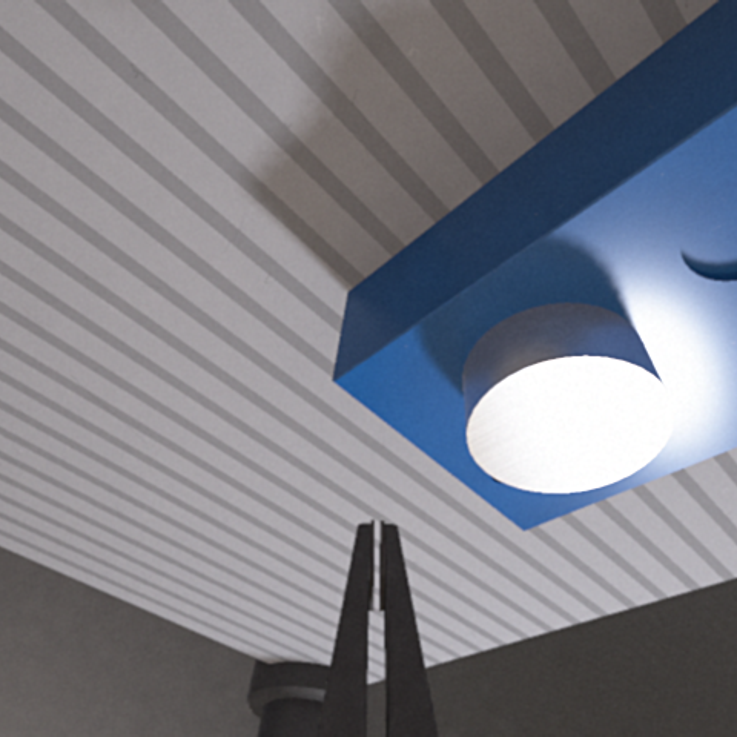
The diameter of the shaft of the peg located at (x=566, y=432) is 48 millimeters.
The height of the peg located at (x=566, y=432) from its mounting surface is 20 millimeters.
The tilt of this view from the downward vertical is 42 degrees.
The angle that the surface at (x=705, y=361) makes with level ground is 0 degrees.
